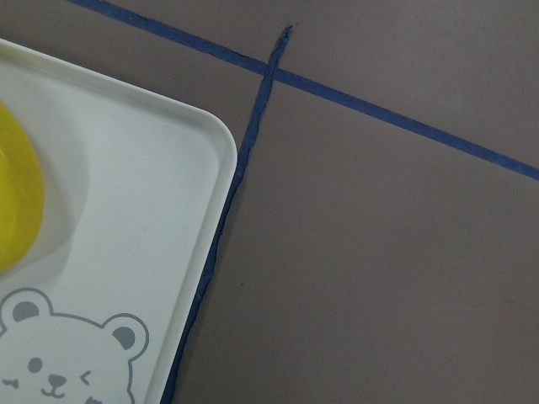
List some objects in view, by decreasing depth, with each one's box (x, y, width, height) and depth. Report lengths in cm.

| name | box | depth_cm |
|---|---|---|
| blue tape | [275, 69, 264, 111] | 30.5 |
| blue tape | [161, 27, 130, 377] | 30.1 |
| blue tape | [67, 0, 200, 75] | 29.5 |
| white tray | [0, 40, 236, 364] | 28.2 |
| yellow bowl | [0, 104, 45, 168] | 26.4 |

